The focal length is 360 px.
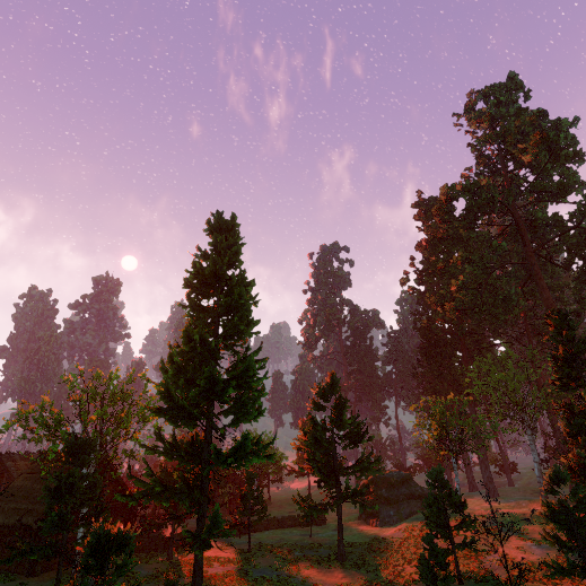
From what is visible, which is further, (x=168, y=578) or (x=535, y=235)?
(x=535, y=235)

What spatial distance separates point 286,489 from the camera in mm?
72172

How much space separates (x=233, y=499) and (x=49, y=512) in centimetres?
3078

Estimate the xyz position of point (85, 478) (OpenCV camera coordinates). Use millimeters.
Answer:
(-12279, 10996, 21203)

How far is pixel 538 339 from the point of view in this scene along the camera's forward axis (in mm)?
52521

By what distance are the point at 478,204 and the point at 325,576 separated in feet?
136

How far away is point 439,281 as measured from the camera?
6049cm

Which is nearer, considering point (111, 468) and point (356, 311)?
point (111, 468)

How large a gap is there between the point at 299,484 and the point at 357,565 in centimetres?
5309

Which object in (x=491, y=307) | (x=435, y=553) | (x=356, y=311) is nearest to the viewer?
(x=435, y=553)

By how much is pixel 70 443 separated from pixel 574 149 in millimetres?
57283

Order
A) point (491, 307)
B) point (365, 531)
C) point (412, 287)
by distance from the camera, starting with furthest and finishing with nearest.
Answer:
point (412, 287)
point (491, 307)
point (365, 531)

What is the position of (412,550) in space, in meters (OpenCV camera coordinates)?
(9.13, 19.69, 27.21)

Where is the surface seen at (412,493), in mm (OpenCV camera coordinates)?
(12127, 20439, 36242)

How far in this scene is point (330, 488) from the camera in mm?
28988

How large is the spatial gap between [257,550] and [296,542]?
178 inches

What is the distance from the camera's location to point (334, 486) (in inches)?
1142

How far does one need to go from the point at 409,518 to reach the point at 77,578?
90.0ft

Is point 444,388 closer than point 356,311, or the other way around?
point 444,388

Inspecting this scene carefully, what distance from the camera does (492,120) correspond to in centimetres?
4887

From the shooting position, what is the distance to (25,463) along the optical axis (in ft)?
137

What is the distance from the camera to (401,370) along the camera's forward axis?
229 feet

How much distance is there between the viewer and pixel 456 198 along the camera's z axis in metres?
47.5
